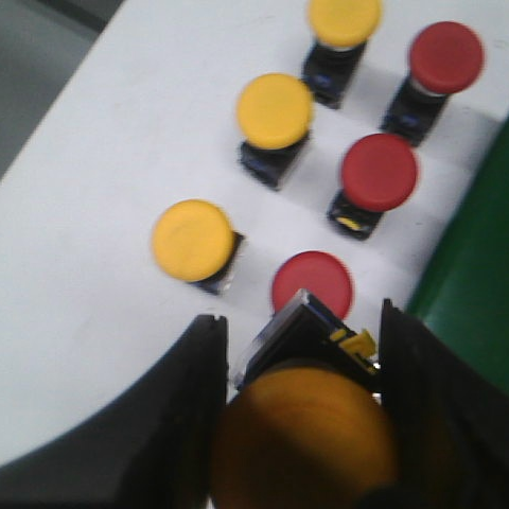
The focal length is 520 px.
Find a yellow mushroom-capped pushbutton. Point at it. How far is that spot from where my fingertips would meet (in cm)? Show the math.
Where the fingertips would meet: at (300, 381), depth: about 11.6 cm
Yellow mushroom-capped pushbutton: at (341, 23), depth: about 26.3 cm
Forward = object depth - fingertip depth = 26.3 - 11.6 = 14.7 cm
Right of the fingertips: about 2.0 cm
Down from the fingertips: about -13.8 cm
Distance = sqrt(forward^2 + right^2 + down^2) = sqrt(14.7^2 + 2.0^2 + (-13.8)^2) = 20.3 cm
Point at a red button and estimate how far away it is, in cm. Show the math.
Position in the image: (445, 53)
Edge pixels: (409, 57), (483, 57)
Apparent size = 483 - 409 = 74 px
Physical size: about 3.6 cm
Depth = focal length * physical size / apparent size = 520 * 3.6 / 74 = 25.3 cm
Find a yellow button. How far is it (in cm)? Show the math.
Position in the image: (276, 103)
Edge pixels: (237, 111), (312, 111)
Apparent size = 312 - 237 = 75 px
Physical size: about 3.7 cm
Depth = focal length * physical size / apparent size = 520 * 3.7 / 75 = 25.7 cm
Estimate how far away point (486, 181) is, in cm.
25.6
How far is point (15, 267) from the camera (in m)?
0.32
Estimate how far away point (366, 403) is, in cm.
9.7
